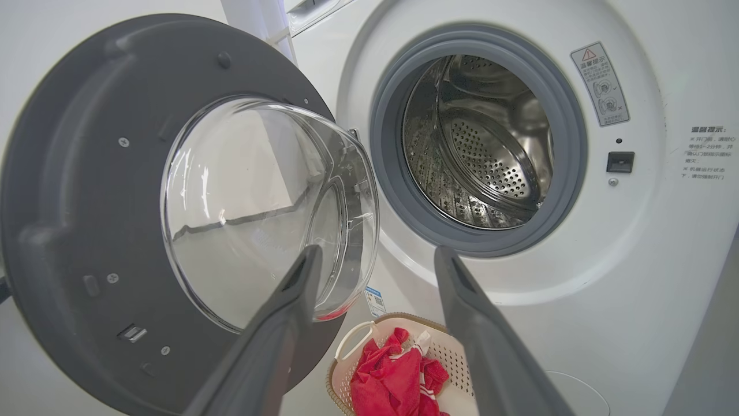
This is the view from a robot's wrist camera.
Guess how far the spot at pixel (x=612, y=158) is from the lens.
About 27.3 centimeters
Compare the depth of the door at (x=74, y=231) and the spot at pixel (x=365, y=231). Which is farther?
The spot at pixel (x=365, y=231)
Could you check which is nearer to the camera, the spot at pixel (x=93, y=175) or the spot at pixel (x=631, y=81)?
The spot at pixel (x=93, y=175)
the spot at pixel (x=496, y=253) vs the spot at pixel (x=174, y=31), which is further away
The spot at pixel (x=496, y=253)
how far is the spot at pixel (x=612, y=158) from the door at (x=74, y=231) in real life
About 44.6 centimeters
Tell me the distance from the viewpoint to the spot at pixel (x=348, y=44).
About 41.8 centimeters
